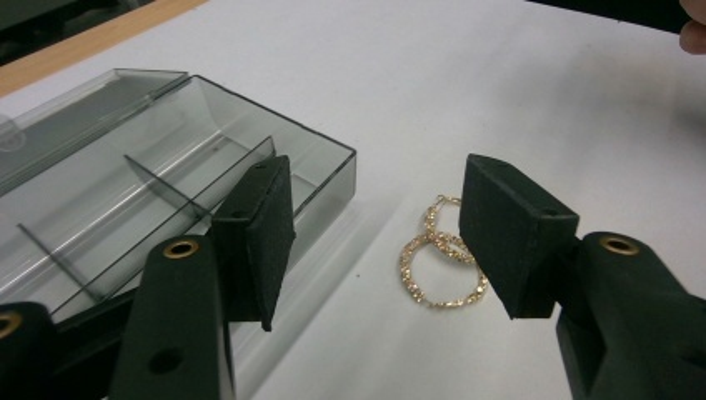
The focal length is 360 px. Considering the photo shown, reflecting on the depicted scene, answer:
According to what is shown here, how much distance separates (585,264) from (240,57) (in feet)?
1.05

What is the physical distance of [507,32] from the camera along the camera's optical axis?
33.8 cm

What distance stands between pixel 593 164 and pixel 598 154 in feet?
0.04

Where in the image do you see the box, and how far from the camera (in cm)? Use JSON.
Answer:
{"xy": [328, 189], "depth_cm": 17.1}

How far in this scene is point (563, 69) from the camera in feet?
0.98

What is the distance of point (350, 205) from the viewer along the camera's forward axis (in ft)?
0.70

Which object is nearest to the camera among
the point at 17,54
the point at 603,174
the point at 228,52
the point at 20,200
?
the point at 20,200

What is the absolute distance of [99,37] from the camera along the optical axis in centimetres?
38.3

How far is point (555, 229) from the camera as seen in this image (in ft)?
0.25

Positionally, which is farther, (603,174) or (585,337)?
(603,174)

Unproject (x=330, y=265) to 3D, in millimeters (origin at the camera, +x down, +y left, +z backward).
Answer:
(34, 12, -189)

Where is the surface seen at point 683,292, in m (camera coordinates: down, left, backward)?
(0.016, -0.056, -0.061)

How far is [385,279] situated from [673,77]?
29.6 cm

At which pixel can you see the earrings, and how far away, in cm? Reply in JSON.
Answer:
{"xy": [442, 264], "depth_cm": 18.8}

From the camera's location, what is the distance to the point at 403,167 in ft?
0.76

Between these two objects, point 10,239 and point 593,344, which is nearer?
point 593,344

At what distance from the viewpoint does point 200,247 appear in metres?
0.07

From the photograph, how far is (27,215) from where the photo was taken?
0.589ft

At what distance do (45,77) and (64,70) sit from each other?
0.01 m
